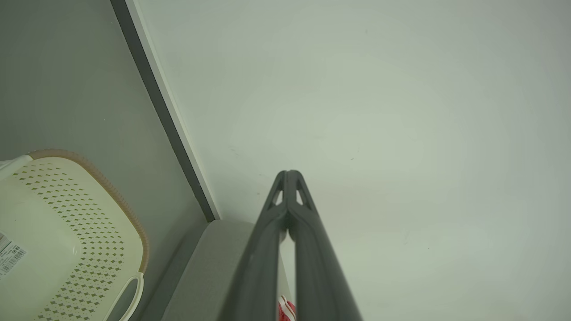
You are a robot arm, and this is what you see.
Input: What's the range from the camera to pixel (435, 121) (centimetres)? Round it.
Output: 60 centimetres, roughly.
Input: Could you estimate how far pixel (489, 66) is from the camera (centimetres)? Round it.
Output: Roughly 51 centimetres.
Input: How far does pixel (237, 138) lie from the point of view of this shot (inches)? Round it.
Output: Looks like 27 inches.
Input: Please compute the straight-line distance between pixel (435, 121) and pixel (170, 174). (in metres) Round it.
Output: About 0.84 metres.
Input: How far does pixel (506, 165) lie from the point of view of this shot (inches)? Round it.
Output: Looks like 25 inches.
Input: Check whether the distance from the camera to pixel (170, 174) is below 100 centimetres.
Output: yes
